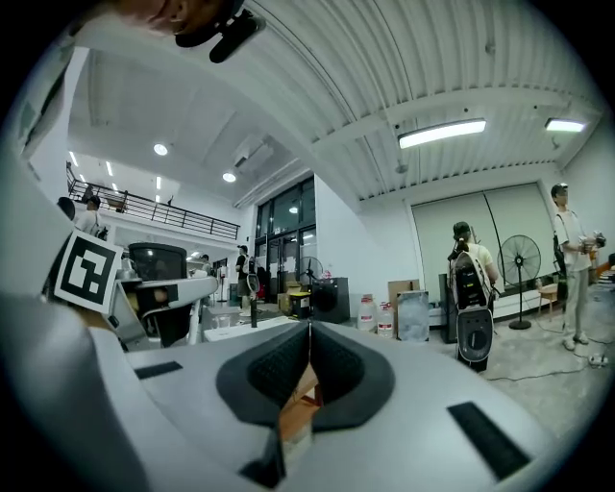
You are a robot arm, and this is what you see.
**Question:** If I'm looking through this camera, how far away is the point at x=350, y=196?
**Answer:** 2.85 m.

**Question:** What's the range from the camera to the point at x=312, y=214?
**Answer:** 4.91 m.

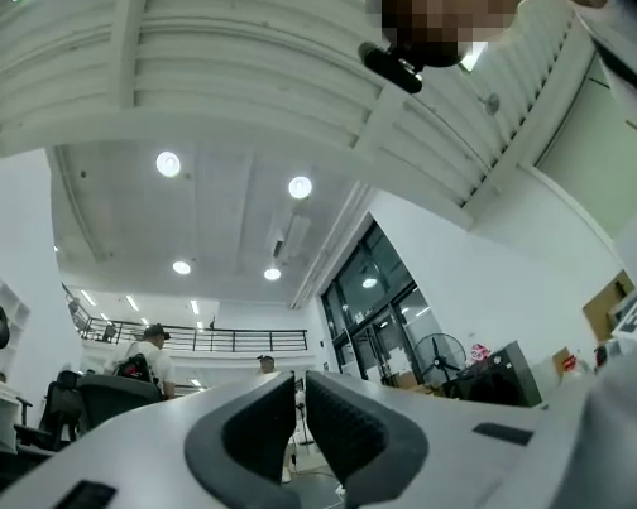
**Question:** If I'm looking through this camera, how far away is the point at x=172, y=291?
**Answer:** 6.04 m.

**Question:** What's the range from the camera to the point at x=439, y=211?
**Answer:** 2.15 m.

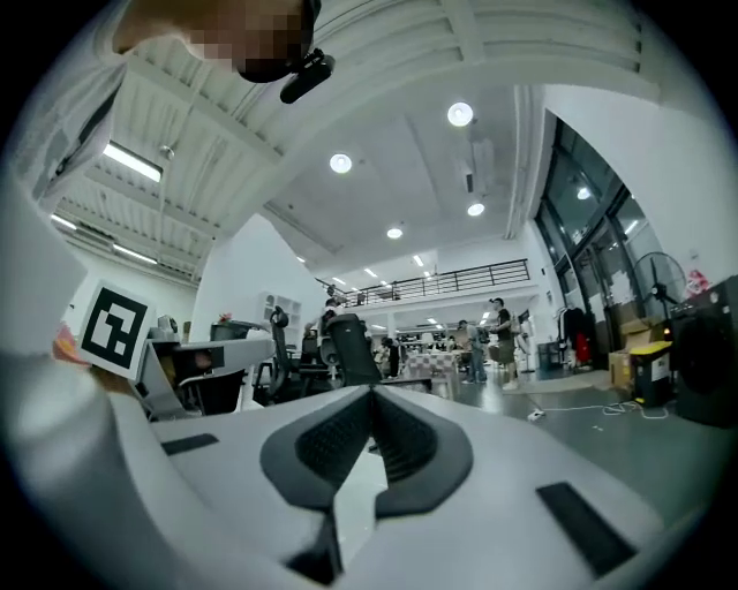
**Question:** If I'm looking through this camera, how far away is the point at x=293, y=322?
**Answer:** 3.74 m.

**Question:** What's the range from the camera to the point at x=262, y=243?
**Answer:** 3.33 m.

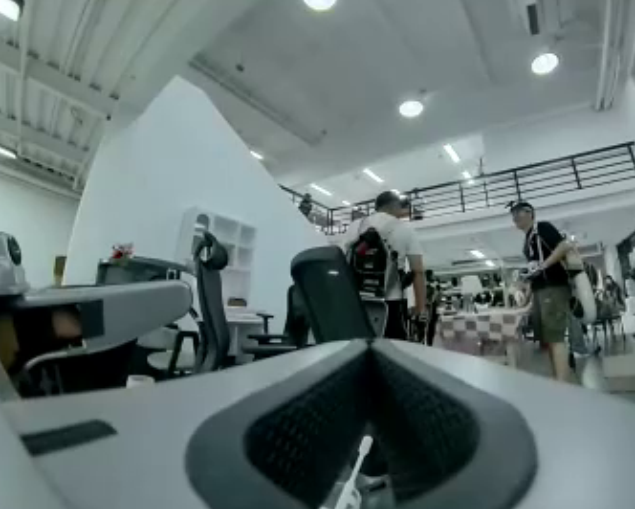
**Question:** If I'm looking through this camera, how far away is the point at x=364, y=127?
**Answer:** 7.68 m.

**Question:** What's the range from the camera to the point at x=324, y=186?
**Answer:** 9.58 m.

